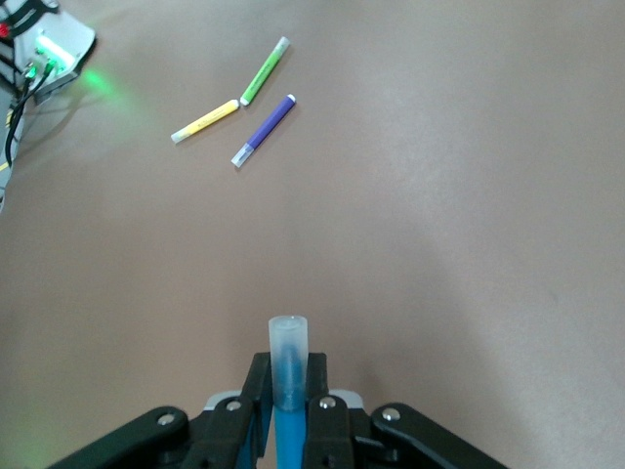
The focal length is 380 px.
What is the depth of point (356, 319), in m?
0.389
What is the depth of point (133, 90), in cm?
78.1
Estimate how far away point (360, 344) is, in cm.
37.8
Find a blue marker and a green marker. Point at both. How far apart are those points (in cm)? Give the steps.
Blue marker: pixel (285, 106), depth ~ 54.8 cm
Green marker: pixel (274, 58), depth ~ 60.5 cm
Difference across the image ~ 10.1 cm
Depth difference = 60.5 - 54.8 = 5.7 cm
Straight-line distance = sqrt(difference across the image**2 + depth difference**2) = sqrt(10.1**2 + 5.7**2) = 11.6 cm
